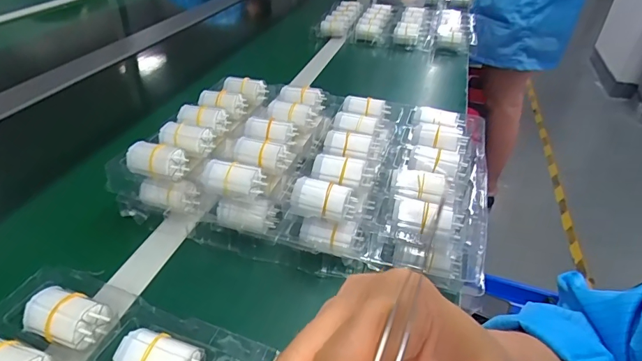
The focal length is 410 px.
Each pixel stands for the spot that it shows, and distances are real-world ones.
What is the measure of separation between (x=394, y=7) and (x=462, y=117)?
79.8 centimetres

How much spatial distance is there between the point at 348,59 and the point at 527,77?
2.225 ft

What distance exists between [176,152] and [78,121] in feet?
5.408

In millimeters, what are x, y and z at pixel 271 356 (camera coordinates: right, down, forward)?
(-38, 136, 318)

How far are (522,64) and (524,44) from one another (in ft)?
0.353

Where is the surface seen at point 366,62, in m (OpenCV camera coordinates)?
(0.117, -0.302, 1.051)

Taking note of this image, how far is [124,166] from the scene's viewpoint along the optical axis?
18.02 inches

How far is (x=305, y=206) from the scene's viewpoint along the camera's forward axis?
1.337ft

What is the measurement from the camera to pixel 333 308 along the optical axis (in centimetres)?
15.6

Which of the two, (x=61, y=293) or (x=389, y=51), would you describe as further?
(x=389, y=51)

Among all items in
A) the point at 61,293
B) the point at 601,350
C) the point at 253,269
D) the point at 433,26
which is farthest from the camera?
the point at 433,26

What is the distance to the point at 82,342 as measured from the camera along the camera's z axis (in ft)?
1.097

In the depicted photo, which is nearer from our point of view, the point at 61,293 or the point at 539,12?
the point at 61,293

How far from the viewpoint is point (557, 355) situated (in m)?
0.226

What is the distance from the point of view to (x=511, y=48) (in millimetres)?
1189

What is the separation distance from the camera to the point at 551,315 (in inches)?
10.58

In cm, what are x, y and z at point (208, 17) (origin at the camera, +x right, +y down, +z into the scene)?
(-64.0, -92.4, 232.5)

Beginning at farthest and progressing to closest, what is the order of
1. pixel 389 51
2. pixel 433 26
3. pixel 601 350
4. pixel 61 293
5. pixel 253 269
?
pixel 433 26 → pixel 389 51 → pixel 253 269 → pixel 61 293 → pixel 601 350

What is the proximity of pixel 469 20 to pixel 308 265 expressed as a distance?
3.686ft

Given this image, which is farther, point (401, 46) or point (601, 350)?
point (401, 46)

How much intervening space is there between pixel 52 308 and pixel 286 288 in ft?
0.687

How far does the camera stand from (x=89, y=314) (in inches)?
13.17

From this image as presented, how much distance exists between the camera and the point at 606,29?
1222mm
